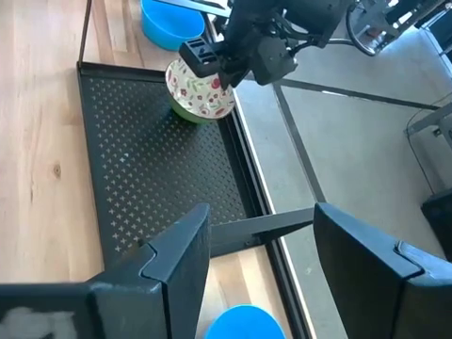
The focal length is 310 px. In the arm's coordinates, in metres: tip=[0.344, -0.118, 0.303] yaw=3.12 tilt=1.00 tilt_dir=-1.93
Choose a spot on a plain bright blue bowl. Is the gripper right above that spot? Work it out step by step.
Plain bright blue bowl: pixel (245, 323)
Spot straight below the gripper: (123, 316)
Error right in the picture ≈ 0.144 m
Error up in the picture ≈ -0.003 m
Picture right, in the arm's axes = (cos(yaw), sin(yaw)) = (cos(3.12), sin(3.12)) = (-1.000, 0.022)
Picture up, in the arm's axes = (-sin(yaw), cos(yaw)) = (-0.022, -1.000)
Move = error right × picture right + error up × picture up = 0.144 × (-1.000, 0.022) + (-0.003) × (-0.022, -1.000) = (-0.144, 0.006) m
Target = tip + move = (0.344, -0.118) + (-0.144, 0.006) = (0.200, -0.112) m
Length of the move = √((-0.144)² + 0.006²) = 0.144 m
Lined up (within 0.02 m)? 0.144 ≥ 0.02, so no
